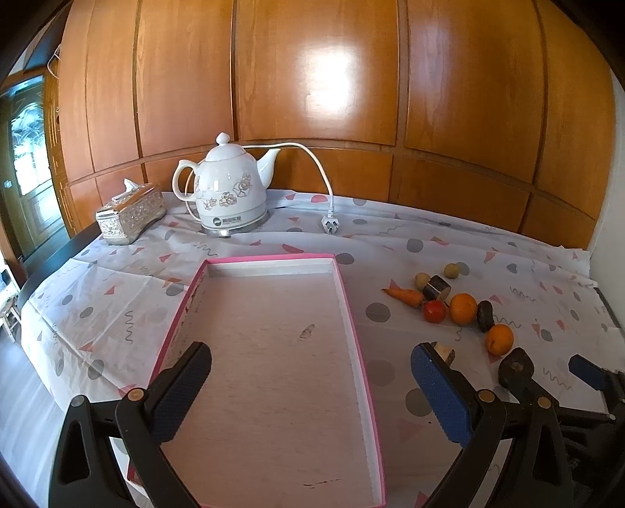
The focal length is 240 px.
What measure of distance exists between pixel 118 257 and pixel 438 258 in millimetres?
636

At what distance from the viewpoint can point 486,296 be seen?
1.004 ft

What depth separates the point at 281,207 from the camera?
0.535 metres

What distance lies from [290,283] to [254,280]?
5.0 centimetres

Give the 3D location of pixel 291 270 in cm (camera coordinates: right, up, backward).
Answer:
(-2.5, 0.1, -33.3)

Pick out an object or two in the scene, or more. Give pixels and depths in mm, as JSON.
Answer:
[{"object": "pink tray", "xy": [293, 338], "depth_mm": 243}]

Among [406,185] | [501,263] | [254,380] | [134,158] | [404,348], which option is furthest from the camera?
[134,158]

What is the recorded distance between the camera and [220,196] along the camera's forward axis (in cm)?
39.5

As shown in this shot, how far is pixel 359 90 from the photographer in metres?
0.385

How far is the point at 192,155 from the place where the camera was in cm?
54.9

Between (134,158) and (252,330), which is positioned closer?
(252,330)

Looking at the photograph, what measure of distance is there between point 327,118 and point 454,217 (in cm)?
36.4

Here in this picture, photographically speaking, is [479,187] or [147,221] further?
[147,221]

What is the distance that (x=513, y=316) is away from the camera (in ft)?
0.877

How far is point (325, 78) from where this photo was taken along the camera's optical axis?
381 millimetres

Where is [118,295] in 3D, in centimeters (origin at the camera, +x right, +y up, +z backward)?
(-31.2, -3.8, -29.9)

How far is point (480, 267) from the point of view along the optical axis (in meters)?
0.363

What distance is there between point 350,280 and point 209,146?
511 millimetres
